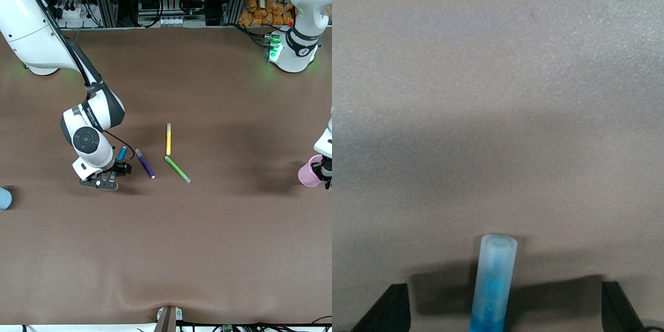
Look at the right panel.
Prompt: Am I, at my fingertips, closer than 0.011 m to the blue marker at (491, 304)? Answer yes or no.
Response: no

